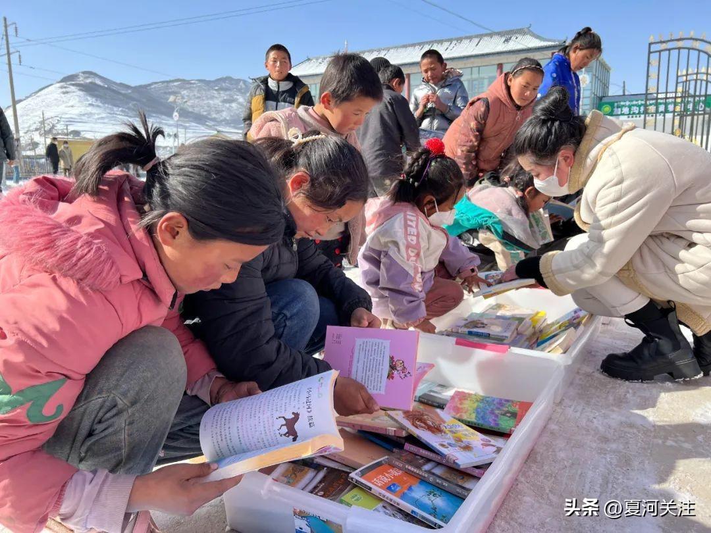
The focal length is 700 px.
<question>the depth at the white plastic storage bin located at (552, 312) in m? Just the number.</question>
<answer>2.36</answer>
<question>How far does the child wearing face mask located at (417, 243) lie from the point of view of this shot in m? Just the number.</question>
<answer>2.04</answer>
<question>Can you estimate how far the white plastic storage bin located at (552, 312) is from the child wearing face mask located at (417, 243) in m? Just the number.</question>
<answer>0.62</answer>
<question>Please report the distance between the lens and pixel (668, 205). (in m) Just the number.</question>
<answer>1.81</answer>
